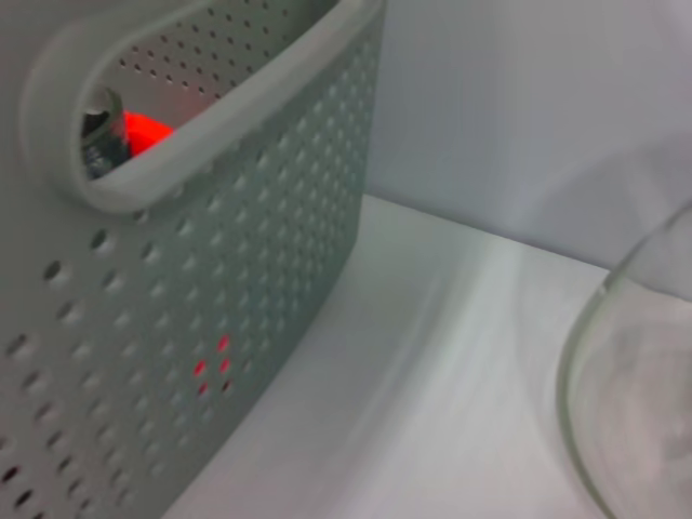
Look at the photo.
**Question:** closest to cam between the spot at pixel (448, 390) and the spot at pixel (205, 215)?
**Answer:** spot at pixel (205, 215)

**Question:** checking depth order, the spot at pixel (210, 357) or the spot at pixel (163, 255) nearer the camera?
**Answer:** spot at pixel (163, 255)

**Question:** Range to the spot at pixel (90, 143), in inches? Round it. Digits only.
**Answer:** 11

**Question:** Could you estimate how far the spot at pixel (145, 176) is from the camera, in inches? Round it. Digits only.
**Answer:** 5

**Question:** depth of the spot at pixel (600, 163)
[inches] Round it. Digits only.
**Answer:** 10

